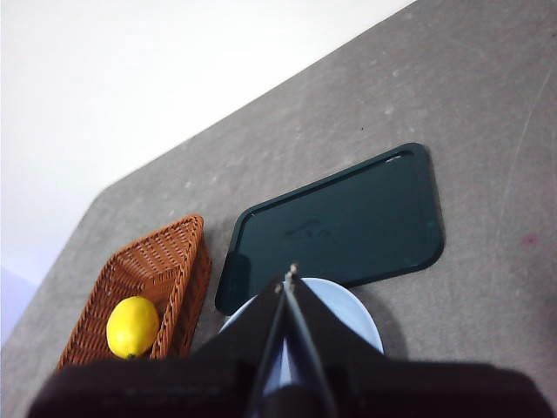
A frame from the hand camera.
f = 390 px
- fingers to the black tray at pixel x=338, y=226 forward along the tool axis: 0.286 m
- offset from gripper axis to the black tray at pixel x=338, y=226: 0.058 m to the right; 0.102 m down
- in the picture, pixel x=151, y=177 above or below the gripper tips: above
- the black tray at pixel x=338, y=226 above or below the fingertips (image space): above
